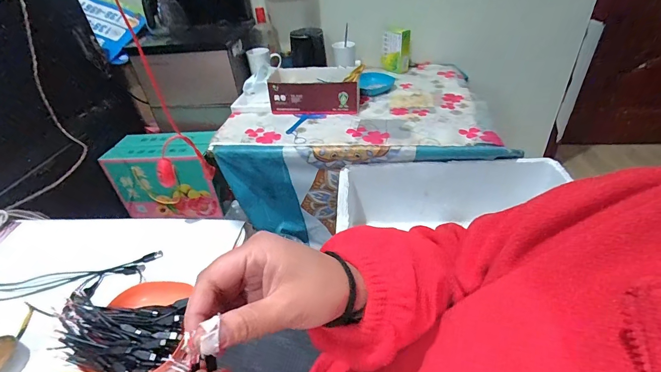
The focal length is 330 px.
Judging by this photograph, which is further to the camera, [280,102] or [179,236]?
[280,102]

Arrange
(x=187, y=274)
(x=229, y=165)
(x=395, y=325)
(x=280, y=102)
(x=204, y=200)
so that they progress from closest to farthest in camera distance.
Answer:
(x=395, y=325)
(x=187, y=274)
(x=229, y=165)
(x=280, y=102)
(x=204, y=200)

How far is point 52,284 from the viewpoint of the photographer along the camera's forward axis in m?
0.547

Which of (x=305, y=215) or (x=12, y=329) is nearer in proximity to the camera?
(x=12, y=329)

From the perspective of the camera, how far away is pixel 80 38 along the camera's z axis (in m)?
0.925

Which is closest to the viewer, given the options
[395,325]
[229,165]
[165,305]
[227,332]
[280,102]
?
[227,332]

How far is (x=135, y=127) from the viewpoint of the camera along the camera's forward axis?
3.596ft

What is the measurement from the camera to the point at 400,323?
262mm

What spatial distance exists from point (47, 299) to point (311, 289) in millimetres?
534

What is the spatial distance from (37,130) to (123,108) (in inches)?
10.69

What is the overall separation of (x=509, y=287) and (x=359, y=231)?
129 mm

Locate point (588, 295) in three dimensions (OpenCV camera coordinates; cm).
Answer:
(15.7, 6.7, 20.3)

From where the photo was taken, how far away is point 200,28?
1.099 metres

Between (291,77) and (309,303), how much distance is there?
84.6 cm

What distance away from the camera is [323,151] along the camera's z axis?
2.623ft

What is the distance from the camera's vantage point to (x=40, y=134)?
0.833 meters

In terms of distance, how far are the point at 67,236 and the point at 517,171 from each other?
3.253 ft

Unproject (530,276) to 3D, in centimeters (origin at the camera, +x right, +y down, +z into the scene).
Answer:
(14.6, 6.6, 24.2)

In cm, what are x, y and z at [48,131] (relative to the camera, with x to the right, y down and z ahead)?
(-71.3, -13.8, 84.2)

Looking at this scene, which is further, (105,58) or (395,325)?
(105,58)

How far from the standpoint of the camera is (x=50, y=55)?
837 mm

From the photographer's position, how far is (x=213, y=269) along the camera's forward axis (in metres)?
0.221

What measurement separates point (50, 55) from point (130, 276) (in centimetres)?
67.1
